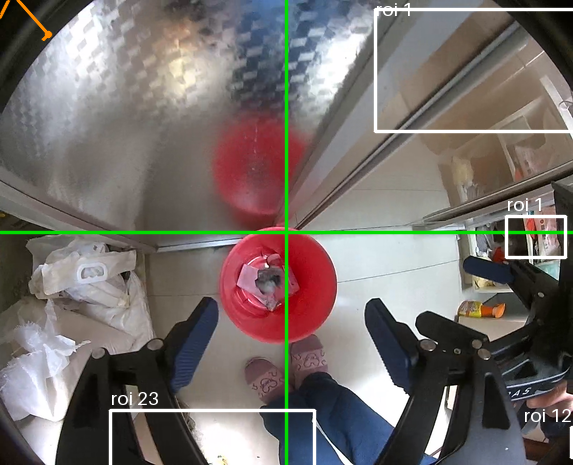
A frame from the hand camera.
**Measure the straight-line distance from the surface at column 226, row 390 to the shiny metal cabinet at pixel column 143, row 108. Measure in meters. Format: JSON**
{"value_m": 0.723}

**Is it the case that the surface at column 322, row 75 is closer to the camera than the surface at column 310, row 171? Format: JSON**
{"value": true}

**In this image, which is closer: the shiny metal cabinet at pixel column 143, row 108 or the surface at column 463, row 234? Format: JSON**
{"value": "shiny metal cabinet at pixel column 143, row 108"}

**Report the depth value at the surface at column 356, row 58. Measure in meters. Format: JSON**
{"value_m": 0.078}

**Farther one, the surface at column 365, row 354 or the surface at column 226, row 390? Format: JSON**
{"value": "surface at column 365, row 354"}

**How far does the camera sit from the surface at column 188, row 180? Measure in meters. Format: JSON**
{"value_m": 0.206}

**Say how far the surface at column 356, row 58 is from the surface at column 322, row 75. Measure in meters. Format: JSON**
{"value_m": 0.021}

